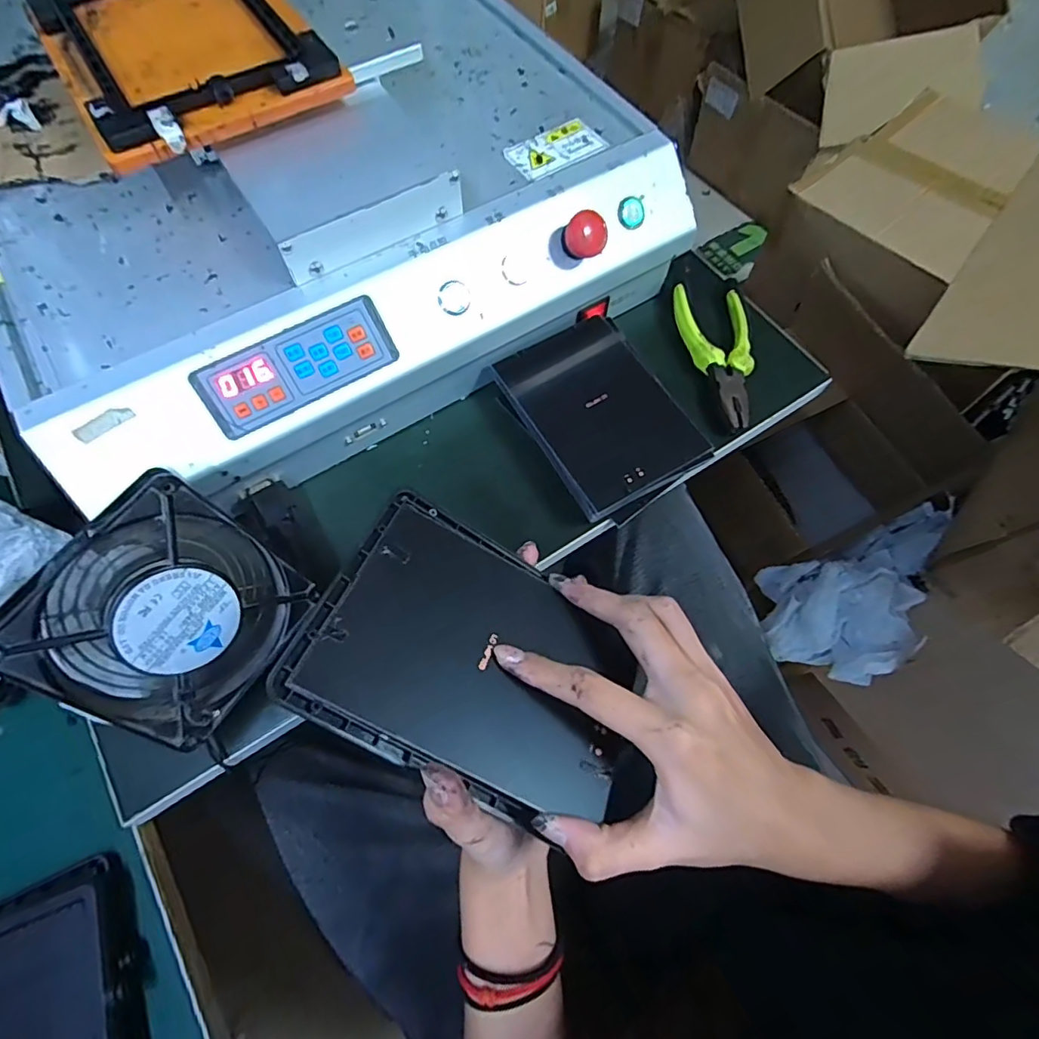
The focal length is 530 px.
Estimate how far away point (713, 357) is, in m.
0.430
